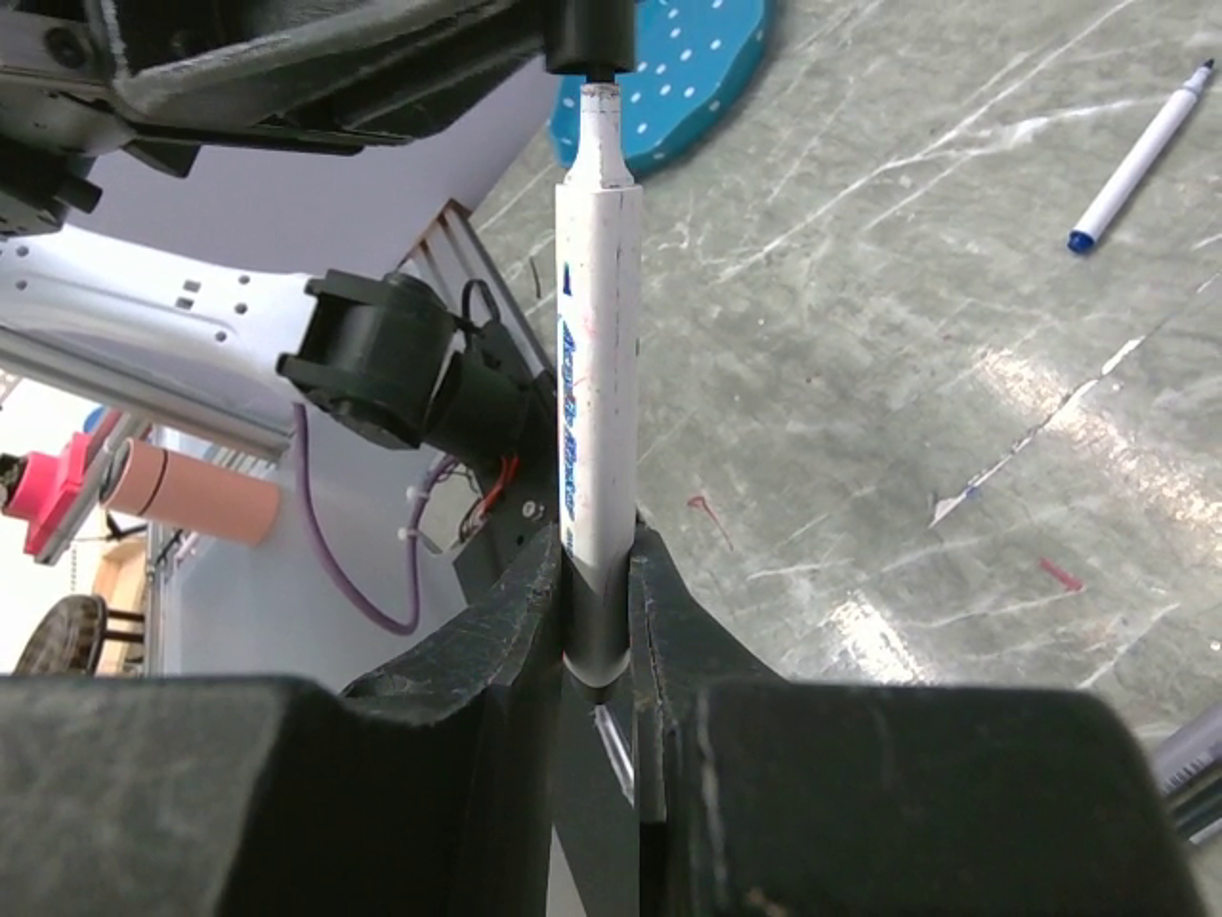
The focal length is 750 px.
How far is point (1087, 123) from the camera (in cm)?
32.3
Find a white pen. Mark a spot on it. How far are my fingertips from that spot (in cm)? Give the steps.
Where the fingertips would meet: pixel (598, 548), depth ≈ 14.9 cm
White pen: pixel (600, 191), depth ≈ 10.3 cm
Ahead = object depth - fingertip depth = 10.3 - 14.9 = -4.6 cm
Right of the fingertips ≈ 0.2 cm
Down from the fingertips ≈ -5.5 cm
Total distance = √(ahead² + right² + down²) = √((-4.6)² + 0.2² + (-5.5)²) = 7.2 cm
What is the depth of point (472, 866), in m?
0.067
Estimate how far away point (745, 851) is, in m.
0.030
